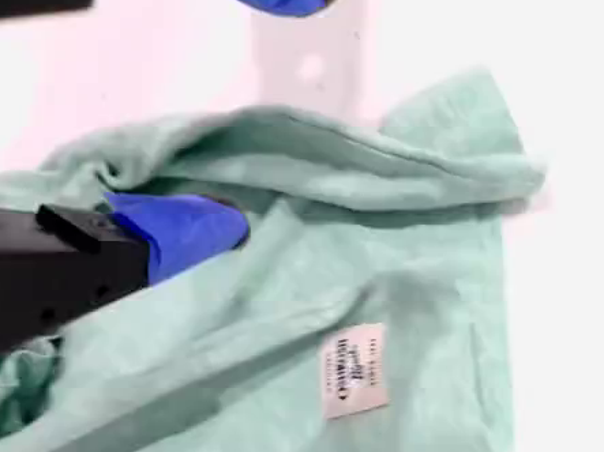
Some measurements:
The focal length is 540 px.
pixel (270,44) depth from viewpoint:
18.3 centimeters
camera depth of pixel (325,95):
16.2 centimeters
dist pixel (509,33) to pixel (389,8):
3.8 centimeters
